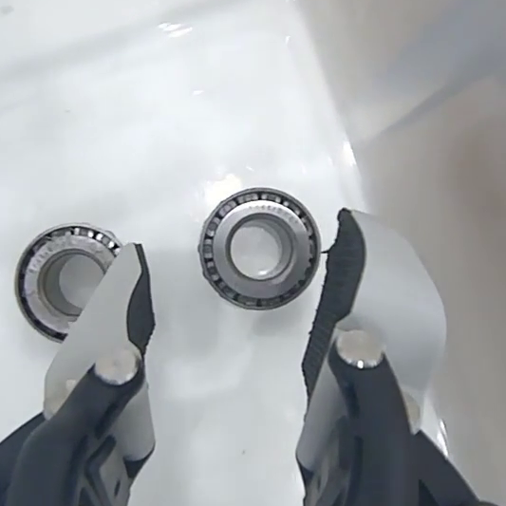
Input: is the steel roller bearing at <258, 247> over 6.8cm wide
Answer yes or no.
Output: no
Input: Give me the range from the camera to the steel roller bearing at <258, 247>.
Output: 14.9cm
